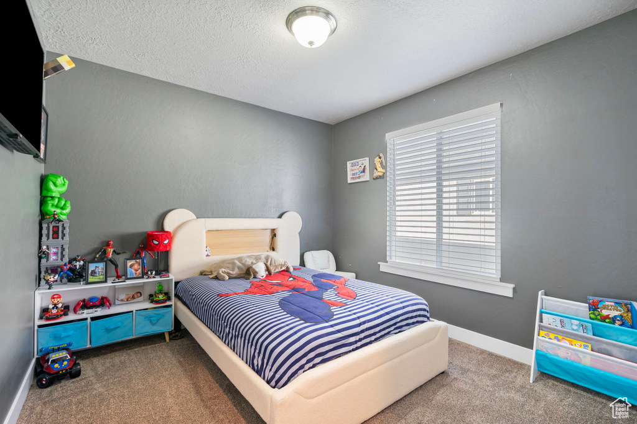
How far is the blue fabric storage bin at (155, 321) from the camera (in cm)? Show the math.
Endpoints: (134, 323), (172, 319)
Real size ~ 33.7 cm
Size in the image = sqrt((172 - 134)**2 + (323 - 319)**2) = 38 px
Focal length ~ 300 px
Distance from the camera = focal length * real size / size in the image = 300 * 33.7 / 38 = 266.1 cm
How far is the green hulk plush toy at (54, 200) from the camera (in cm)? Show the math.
Endpoints: (56, 174), (55, 219)
Real size ~ 36.2 cm
Size in the image = sqrt((56 - 55)**2 + (219 - 174)**2) = 45 px
Distance from the camera = focal length * real size / size in the image = 300 * 36.2 / 45 = 241.3 cm
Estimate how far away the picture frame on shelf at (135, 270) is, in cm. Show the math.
Endpoints: (134, 258), (134, 279)
Real size ~ 19.0 cm
Size in the image = 279 - 258 = 21 px
Distance from the camera = focal length * real size / size in the image = 300 * 19.0 / 21 = 271.4 cm
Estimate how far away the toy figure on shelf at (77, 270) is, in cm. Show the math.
Endpoints: (77, 255), (76, 282)
Real size ~ 22.8 cm
Size in the image = sqrt((77 - 76)**2 + (282 - 255)**2) = 27 px
Distance from the camera = focal length * real size / size in the image = 300 * 22.8 / 27 = 253.3 cm
